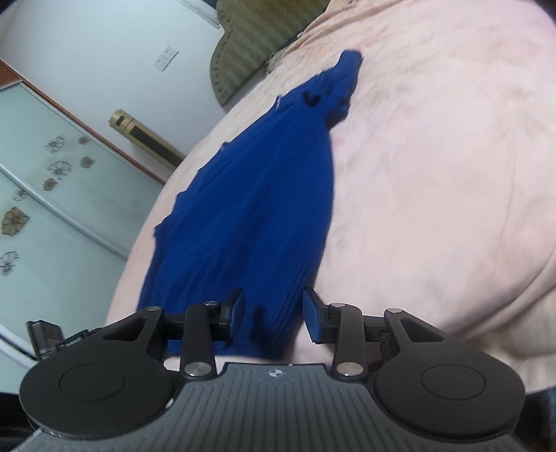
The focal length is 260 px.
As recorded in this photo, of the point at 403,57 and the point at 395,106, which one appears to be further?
the point at 403,57

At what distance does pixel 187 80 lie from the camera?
1408 millimetres

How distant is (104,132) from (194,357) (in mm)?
2057

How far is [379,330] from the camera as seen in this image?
3.35 inches

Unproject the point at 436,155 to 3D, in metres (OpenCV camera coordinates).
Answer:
(0.101, -0.049, 0.135)

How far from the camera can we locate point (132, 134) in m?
1.333

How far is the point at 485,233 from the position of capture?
0.312 feet

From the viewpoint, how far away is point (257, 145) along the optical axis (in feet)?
1.030

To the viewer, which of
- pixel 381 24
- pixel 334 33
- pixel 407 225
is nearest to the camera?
pixel 407 225

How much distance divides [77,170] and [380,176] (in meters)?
1.703

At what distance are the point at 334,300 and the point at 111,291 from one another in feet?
4.109

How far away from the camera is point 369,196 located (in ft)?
0.538

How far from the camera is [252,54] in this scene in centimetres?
132.2

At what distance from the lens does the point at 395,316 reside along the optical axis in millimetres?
85

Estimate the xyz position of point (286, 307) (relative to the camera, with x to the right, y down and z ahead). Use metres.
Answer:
(0.006, 0.043, 0.145)

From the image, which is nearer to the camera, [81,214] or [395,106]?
[395,106]

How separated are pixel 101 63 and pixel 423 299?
205.7 cm
